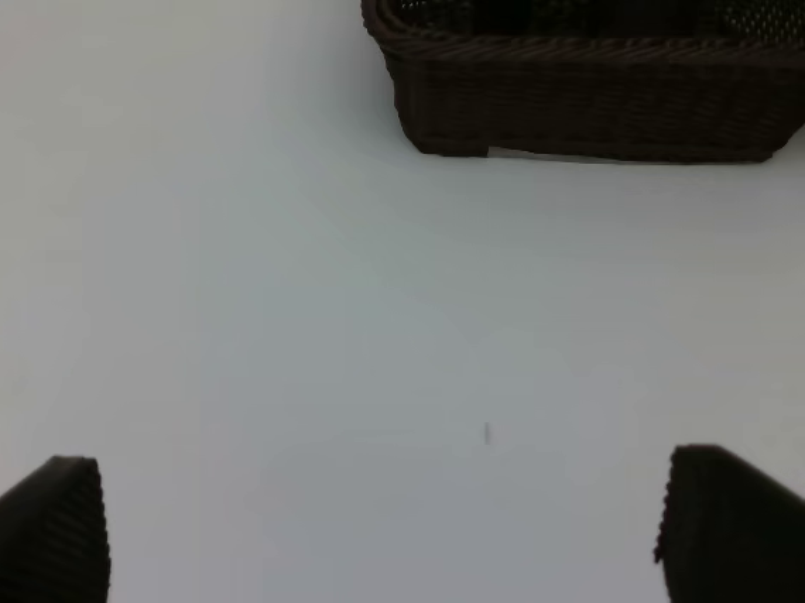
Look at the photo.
<question>tcp to the dark basket at [715, 95] along the approach axis, how far
Answer in cm.</question>
<answer>37.8</answer>
<question>Tell me whether the dark basket at [715, 95] sits left of the fingers. True or false?</question>
<answer>False</answer>
